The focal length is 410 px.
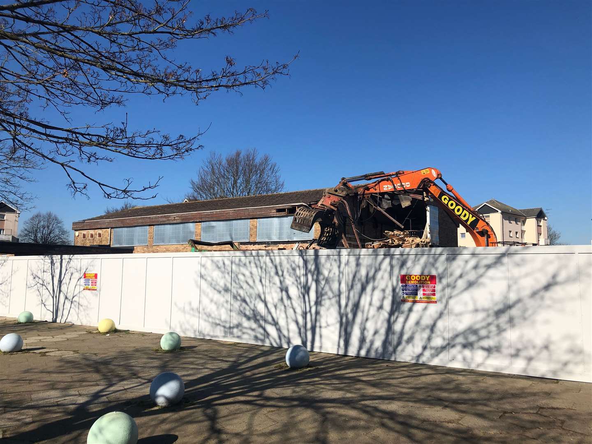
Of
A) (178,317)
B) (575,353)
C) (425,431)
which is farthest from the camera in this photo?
(178,317)

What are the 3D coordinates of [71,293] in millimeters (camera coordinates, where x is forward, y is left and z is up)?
(14672, 7968, -2534)

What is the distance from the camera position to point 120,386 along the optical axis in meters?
6.70

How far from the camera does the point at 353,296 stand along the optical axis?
357 inches

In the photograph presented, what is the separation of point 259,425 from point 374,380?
2.67 m

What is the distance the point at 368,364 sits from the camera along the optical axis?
8.26 meters

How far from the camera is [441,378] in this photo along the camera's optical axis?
708 cm

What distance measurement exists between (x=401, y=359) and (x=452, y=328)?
1.23m

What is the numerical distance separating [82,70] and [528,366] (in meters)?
8.53

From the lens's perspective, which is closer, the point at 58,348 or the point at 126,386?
the point at 126,386

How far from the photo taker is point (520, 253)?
741cm

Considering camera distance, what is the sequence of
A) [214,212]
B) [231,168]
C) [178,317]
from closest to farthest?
[178,317]
[214,212]
[231,168]

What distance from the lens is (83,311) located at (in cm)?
1423

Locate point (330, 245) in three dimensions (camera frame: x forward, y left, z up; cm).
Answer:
(1330, -111, -76)

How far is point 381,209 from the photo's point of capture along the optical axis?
13672 millimetres

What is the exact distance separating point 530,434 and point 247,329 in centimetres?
708

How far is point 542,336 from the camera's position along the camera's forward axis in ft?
23.3

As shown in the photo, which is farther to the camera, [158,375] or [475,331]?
[475,331]

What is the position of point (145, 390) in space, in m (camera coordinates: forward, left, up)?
(6.50, 2.37, -2.65)

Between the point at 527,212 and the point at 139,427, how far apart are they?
2790 inches

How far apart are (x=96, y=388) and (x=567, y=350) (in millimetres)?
7746

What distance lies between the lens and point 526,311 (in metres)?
7.26

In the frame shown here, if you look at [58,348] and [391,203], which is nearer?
[58,348]
